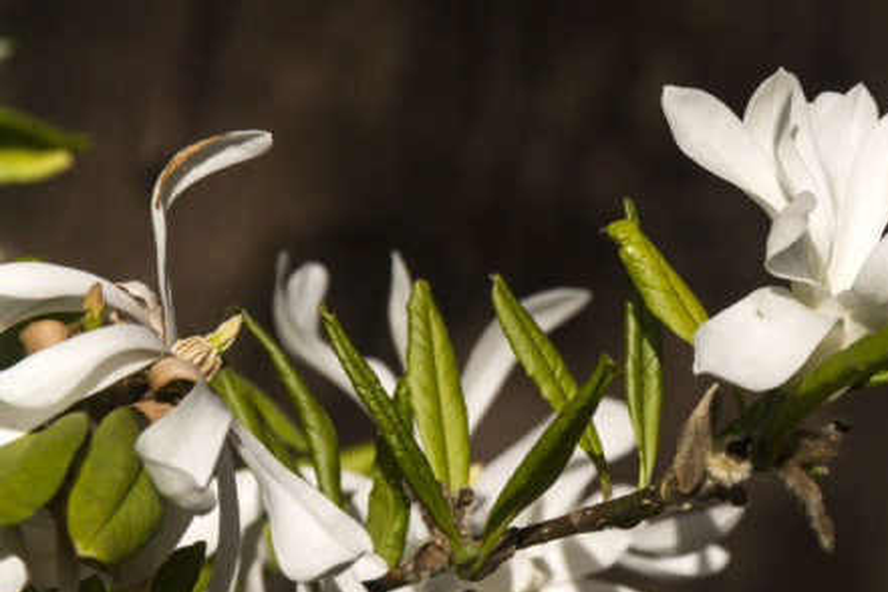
[INFO] the sunlit petal at (762, 337) aperture needed: 1.5 cm
[INFO] 3D dist the sunlit petal at (762, 337) to the curled petal at (184, 180): 11.1 cm
[INFO] the small green leaflet at (391, 427) len: 4.9 cm
[INFO] range the star magnolia flower at (848, 236) to the small green leaflet at (391, 427): 8.9 cm
